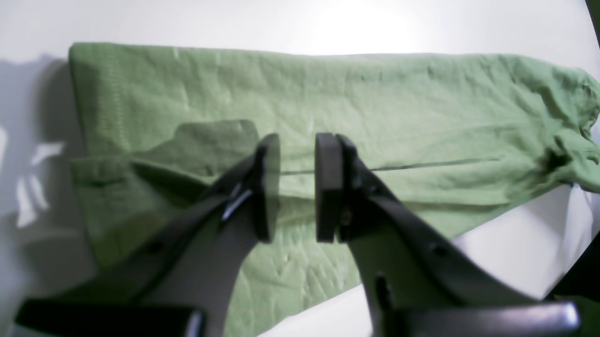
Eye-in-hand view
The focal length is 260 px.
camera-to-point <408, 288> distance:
6 centimetres
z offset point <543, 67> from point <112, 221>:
22 centimetres
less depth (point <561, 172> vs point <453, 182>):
Point <453, 182>
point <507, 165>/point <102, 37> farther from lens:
Point <507, 165>
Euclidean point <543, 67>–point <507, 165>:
17 centimetres
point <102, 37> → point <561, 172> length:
53 centimetres
